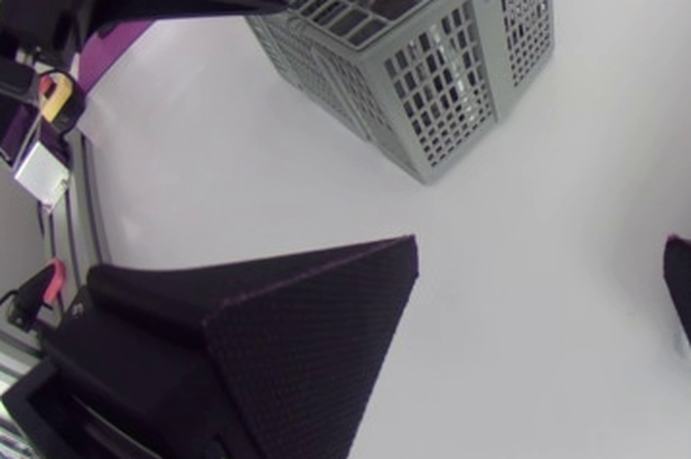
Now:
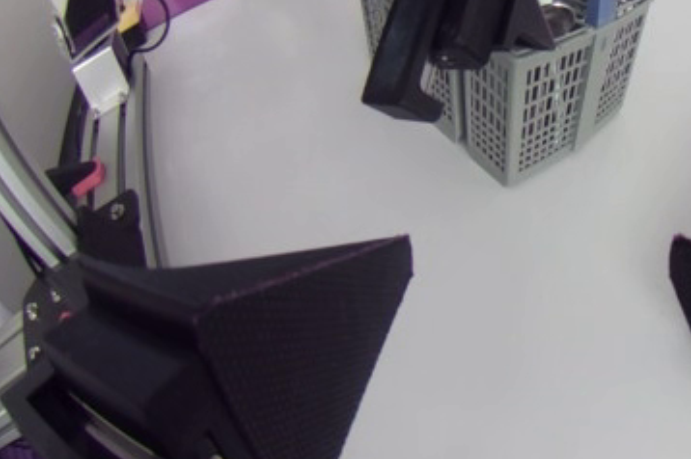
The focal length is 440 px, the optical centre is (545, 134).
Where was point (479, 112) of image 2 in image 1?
[367, 113]
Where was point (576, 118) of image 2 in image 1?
[486, 87]
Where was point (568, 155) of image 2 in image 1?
[493, 127]
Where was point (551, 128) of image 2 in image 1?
[455, 107]
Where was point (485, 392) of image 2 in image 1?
[439, 436]
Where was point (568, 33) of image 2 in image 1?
out of view
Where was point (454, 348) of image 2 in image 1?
[399, 390]
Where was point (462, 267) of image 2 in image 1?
hidden
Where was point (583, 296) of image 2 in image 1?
[533, 305]
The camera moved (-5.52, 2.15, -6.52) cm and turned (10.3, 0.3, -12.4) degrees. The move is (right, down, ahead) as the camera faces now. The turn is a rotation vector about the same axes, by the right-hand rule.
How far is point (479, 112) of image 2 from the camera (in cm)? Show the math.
Match in image 1: (367, 113)
Lens distortion: too large to triangulate
Depth ≈ 29.6 cm
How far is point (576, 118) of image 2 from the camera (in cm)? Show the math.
Match in image 1: (486, 87)
Lens distortion: small
Without the rotation = (486, 87) rotated by (-10.3, -0.3, 12.4) degrees = (487, 154)
Shift in x = 487 - 576 = -89 px
Pixels from centre = 487 - 545 = -58 px
Depth = (focal length · move right - pixels from centre · move ahead) / shift = (440 · (-5.52) - (-58) · (-6.52)) / (-89) = (-2428.8 - 378.16) / (-89) = -2806.96 / (-89) = 31.5 cm
